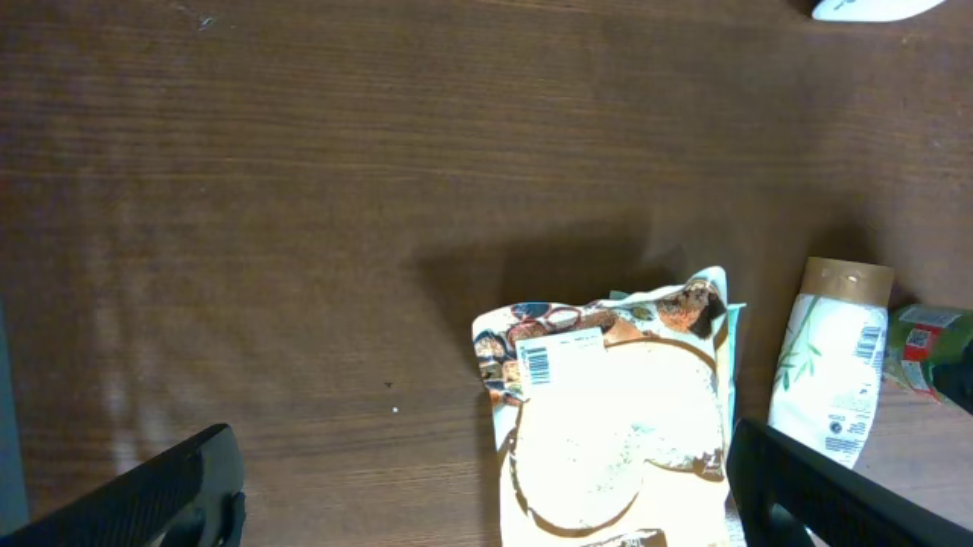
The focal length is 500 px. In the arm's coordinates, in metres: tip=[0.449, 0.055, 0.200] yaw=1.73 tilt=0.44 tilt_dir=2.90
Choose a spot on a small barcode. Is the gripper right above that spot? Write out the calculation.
Small barcode: pixel (535, 356)
Where the gripper would land: (421, 312)
Offset right in the picture ≈ 0.062 m
Offset up in the picture ≈ -0.020 m
Picture right, in the arm's axes = (cos(yaw), sin(yaw)) = (cos(1.73), sin(1.73)) = (-0.159, 0.987)
Picture up, in the arm's axes = (-sin(yaw), cos(yaw)) = (-0.987, -0.159)
Move = offset right × picture right + offset up × picture up = 0.062 × (-0.159, 0.987) + (-0.020) × (-0.987, -0.159) = (0.010, 0.064) m
Target = tip + move = (0.449, 0.055) + (0.010, 0.064) = (0.459, 0.119) m
Distance to move = √(0.010² + 0.064²) = 0.065 m
Lined up (within 0.02 m)? 0.065 ≥ 0.02, so no
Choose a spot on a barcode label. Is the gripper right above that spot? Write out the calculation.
Barcode label: pixel (923, 316)
Where the gripper would land: (421, 312)
Offset right in the picture ≈ 0.345 m
Offset up in the picture ≈ -0.004 m
Picture right, in the arm's axes = (cos(yaw), sin(yaw)) = (cos(1.73), sin(1.73)) = (-0.159, 0.987)
Picture up, in the arm's axes = (-sin(yaw), cos(yaw)) = (-0.987, -0.159)
Move = offset right × picture right + offset up × picture up = 0.345 × (-0.159, 0.987) + (-0.004) × (-0.987, -0.159) = (-0.051, 0.341) m
Target = tip + move = (0.449, 0.055) + (-0.051, 0.341) = (0.398, 0.396) m
Distance to move = √((-0.051)² + 0.341²) = 0.345 m
Lined up (within 0.02 m)? 0.345 ≥ 0.02, so no
